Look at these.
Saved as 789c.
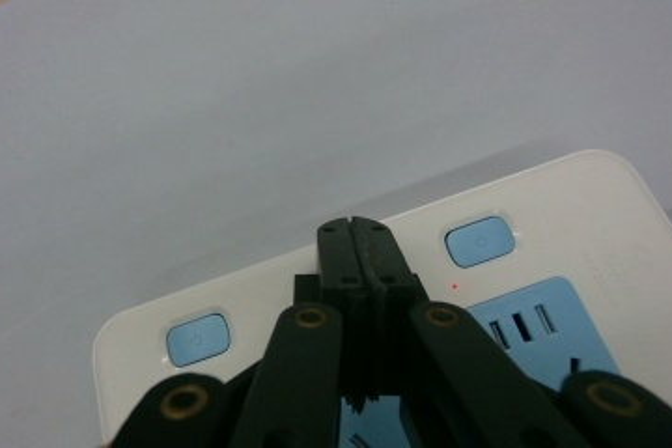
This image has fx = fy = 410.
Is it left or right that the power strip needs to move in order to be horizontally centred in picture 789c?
left

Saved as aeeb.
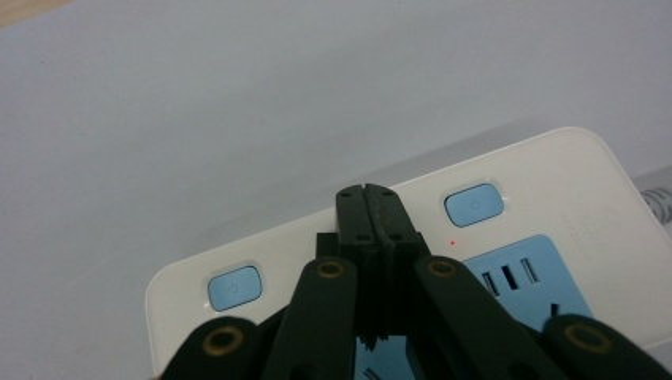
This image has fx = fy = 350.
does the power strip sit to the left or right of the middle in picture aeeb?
right

